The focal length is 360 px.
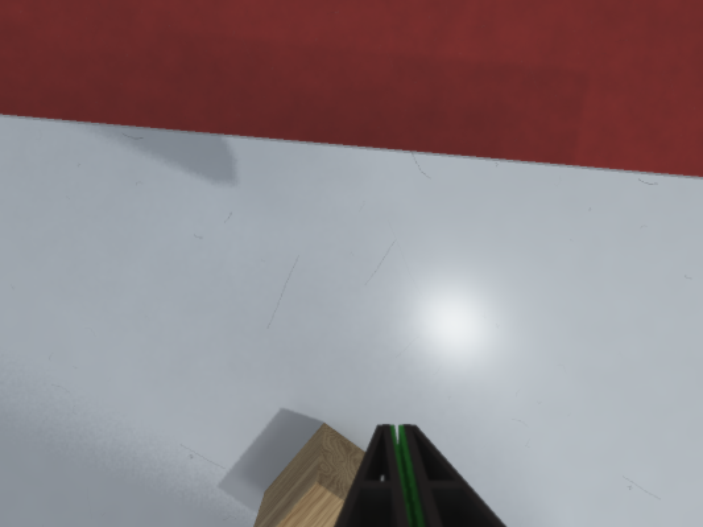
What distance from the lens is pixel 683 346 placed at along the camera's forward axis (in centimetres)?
27.0

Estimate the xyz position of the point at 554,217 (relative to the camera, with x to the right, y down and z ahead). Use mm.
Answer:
(146, -33, 257)

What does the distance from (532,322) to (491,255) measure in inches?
2.43

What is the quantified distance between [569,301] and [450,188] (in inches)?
4.90

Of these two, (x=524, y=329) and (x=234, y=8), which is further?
(x=234, y=8)

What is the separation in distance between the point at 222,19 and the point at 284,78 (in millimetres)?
197

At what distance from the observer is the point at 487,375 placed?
0.899 ft

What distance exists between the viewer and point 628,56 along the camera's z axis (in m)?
0.90

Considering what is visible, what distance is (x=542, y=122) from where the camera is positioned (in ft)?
3.03

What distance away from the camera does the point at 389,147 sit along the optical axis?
93.6 centimetres

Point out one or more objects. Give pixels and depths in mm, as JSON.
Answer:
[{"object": "block", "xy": [301, 511], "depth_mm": 219}]

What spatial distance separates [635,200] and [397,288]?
0.18 m

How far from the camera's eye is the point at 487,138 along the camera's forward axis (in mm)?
931

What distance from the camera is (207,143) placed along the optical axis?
0.25 m

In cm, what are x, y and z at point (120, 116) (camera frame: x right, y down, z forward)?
(-58.3, -36.9, 93.3)

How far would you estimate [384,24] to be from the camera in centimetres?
89.8
